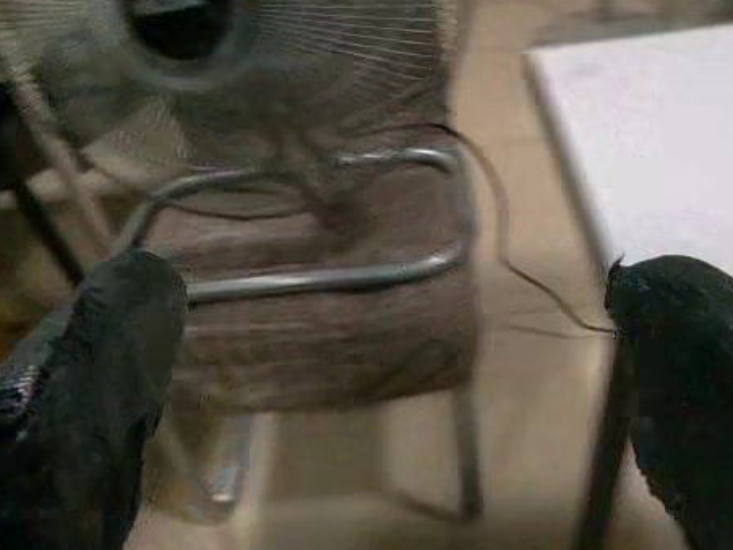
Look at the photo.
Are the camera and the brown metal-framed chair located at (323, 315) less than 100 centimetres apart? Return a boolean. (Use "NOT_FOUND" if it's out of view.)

True

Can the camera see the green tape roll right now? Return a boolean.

False

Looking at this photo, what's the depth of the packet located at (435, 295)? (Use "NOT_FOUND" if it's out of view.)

NOT_FOUND

